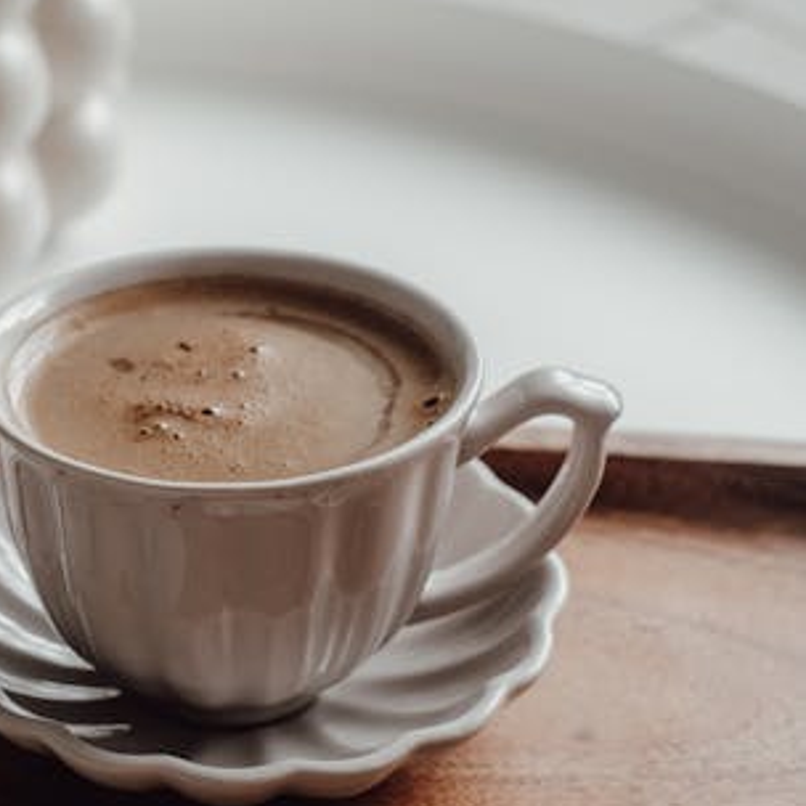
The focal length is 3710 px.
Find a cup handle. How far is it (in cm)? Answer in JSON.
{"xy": [552, 505], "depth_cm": 60.0}
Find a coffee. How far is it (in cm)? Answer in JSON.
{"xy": [224, 383], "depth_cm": 60.0}
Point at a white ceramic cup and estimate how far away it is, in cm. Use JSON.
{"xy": [282, 536], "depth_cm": 56.9}
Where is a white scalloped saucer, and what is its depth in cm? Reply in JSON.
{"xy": [258, 756], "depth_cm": 59.0}
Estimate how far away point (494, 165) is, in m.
0.805
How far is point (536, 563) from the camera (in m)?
0.611
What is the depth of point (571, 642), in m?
0.631
